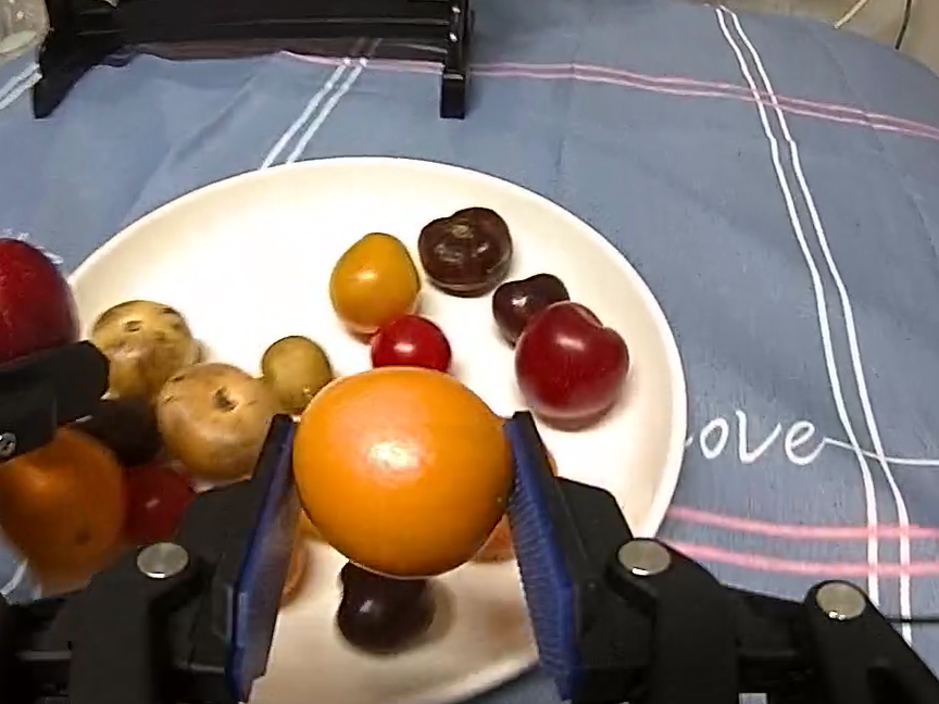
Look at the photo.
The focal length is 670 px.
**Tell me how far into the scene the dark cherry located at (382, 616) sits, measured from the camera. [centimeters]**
Approximately 17 centimeters.

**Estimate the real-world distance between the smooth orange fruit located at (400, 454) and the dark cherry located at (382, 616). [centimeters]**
Looks like 10 centimeters.

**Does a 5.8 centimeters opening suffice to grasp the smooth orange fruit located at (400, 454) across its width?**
yes

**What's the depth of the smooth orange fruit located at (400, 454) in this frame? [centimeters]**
Maybe 10 centimeters.

